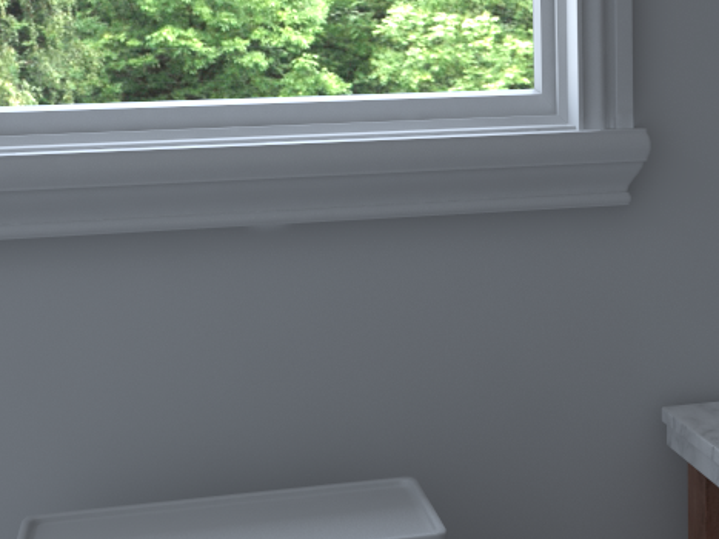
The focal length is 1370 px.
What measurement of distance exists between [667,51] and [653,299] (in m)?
0.32

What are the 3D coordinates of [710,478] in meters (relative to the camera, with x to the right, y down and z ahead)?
(0.42, 0.25, 1.62)

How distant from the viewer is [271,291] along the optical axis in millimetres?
1679

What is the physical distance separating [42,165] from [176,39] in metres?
12.5

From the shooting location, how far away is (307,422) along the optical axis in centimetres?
171

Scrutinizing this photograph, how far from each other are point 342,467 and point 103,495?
28 centimetres

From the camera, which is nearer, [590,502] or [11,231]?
[11,231]

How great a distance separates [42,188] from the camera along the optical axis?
5.16ft

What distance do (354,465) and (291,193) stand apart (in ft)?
1.17

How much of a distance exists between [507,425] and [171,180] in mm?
527

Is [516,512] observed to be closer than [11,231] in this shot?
No

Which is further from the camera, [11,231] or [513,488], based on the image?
[513,488]

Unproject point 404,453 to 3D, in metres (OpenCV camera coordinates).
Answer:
(0.06, 0.23, 1.74)

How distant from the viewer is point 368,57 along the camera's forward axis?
13842mm

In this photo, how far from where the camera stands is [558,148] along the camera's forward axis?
1.65 metres

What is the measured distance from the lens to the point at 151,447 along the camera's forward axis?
1.69 m

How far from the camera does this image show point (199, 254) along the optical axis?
166cm

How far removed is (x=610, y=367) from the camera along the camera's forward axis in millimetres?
1758

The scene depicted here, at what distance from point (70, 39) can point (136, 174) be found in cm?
1248

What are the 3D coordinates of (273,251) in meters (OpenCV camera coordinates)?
(-0.10, -0.02, 1.67)

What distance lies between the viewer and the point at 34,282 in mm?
1637
